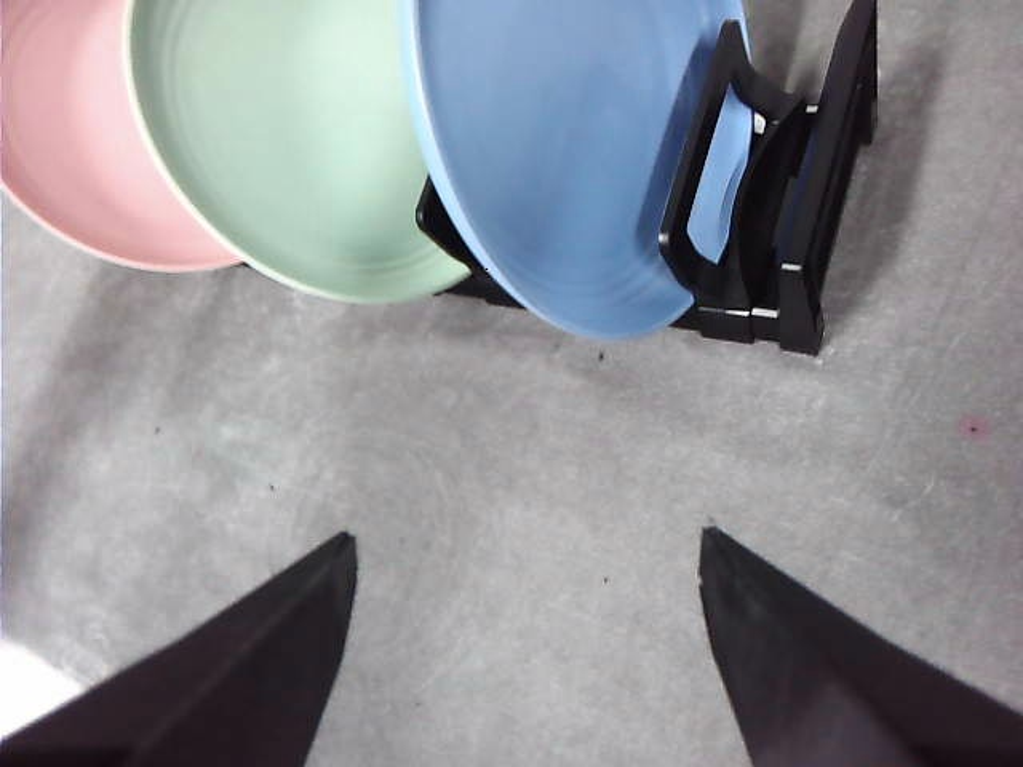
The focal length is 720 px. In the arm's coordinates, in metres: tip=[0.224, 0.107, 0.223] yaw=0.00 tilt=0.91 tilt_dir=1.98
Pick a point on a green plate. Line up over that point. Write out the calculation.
Green plate: pixel (282, 143)
Where the gripper would land: (753, 651)
Offset right in the image ≈ -0.170 m
Offset up in the image ≈ 0.225 m
Image right, in the arm's axes = (cos(yaw), sin(yaw)) = (cos(0.00), sin(0.00)) = (1.000, 0.000)
Image up, in the arm's axes = (-sin(yaw), cos(yaw)) = (0.000, 1.000)
Move = offset right * image right + offset up * image up = -0.170 * (1.000, 0.000) + 0.225 * (0.000, 1.000) = (-0.170, 0.225) m
Target = tip + move = (0.224, 0.107) + (-0.170, 0.225) = (0.054, 0.332) m
Distance to move = sqrt((-0.170)^2 + 0.225^2) = 0.282 m
Lined up before moving (within 0.02 m)? 0.282 >= 0.02, so no
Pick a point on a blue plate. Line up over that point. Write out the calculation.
Blue plate: pixel (552, 154)
Where the gripper would land: (753, 651)
Offset right in the image ≈ -0.032 m
Offset up in the image ≈ 0.171 m
Image right, in the arm's axes = (cos(yaw), sin(yaw)) = (cos(0.00), sin(0.00)) = (1.000, 0.000)
Image up, in the arm's axes = (-sin(yaw), cos(yaw)) = (0.000, 1.000)
Move = offset right * image right + offset up * image up = -0.032 * (1.000, 0.000) + 0.171 * (0.000, 1.000) = (-0.032, 0.171) m
Target = tip + move = (0.224, 0.107) + (-0.032, 0.171) = (0.192, 0.278) m
Distance to move = sqrt((-0.032)^2 + 0.171^2) = 0.174 m
Lined up before moving (within 0.02 m)? 0.174 >= 0.02, so no
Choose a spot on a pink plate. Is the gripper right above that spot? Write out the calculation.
Pink plate: pixel (72, 143)
Where the gripper would land: (753, 651)
Offset right in the image ≈ -0.315 m
Offset up in the image ≈ 0.268 m
Image right, in the arm's axes = (cos(yaw), sin(yaw)) = (cos(0.00), sin(0.00)) = (1.000, 0.000)
Image up, in the arm's axes = (-sin(yaw), cos(yaw)) = (0.000, 1.000)
Move = offset right * image right + offset up * image up = -0.315 * (1.000, 0.000) + 0.268 * (0.000, 1.000) = (-0.315, 0.268) m
Target = tip + move = (0.224, 0.107) + (-0.315, 0.268) = (-0.091, 0.375) m
Distance to move = sqrt((-0.315)^2 + 0.268^2) = 0.414 m
Lined up (within 0.02 m)? 0.414 >= 0.02, so no
